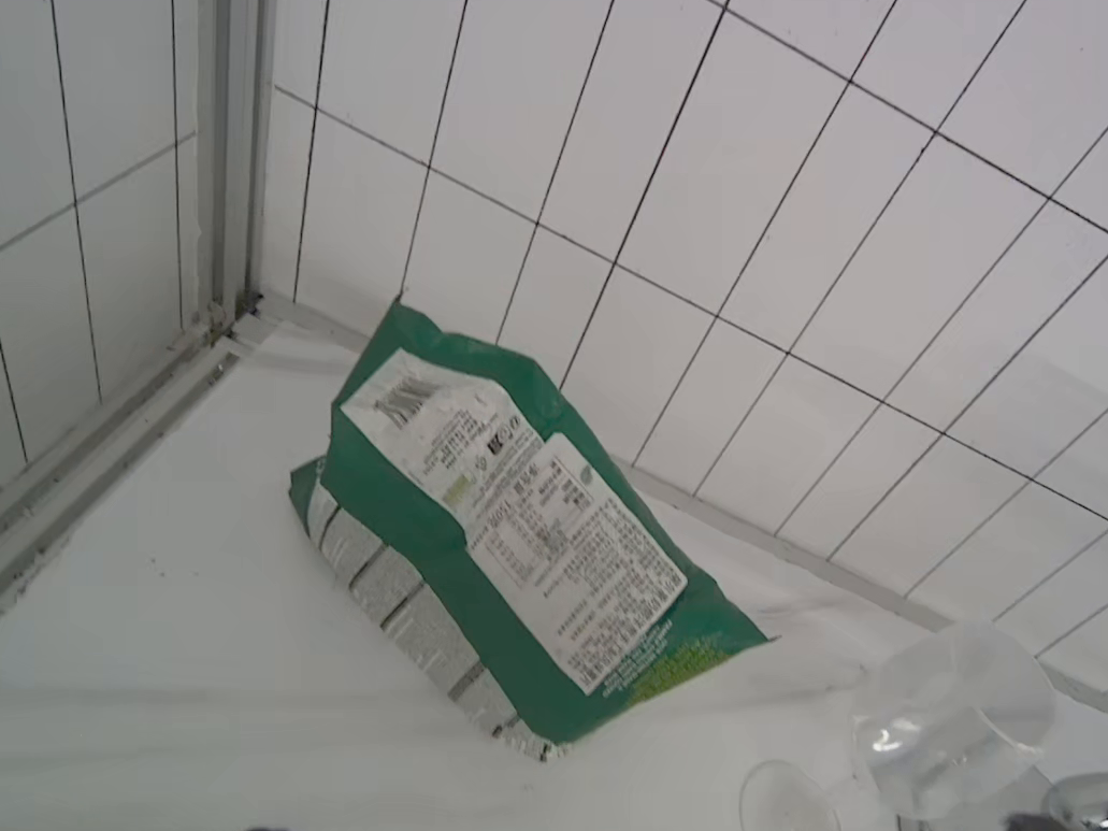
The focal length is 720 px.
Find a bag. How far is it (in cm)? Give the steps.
Pixel: (488, 535)
Opposite edges: (352, 369), (632, 704)
Size in pixels = √((632 − 352)² + (704 − 369)²) = 437 px
Real size ≈ 19.8 cm
Depth = focal length × real size ÷ size in pixels = 720 × 19.8 ÷ 437 = 32.6 cm
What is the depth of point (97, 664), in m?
0.338
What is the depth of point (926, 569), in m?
0.589
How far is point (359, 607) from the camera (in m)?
0.406
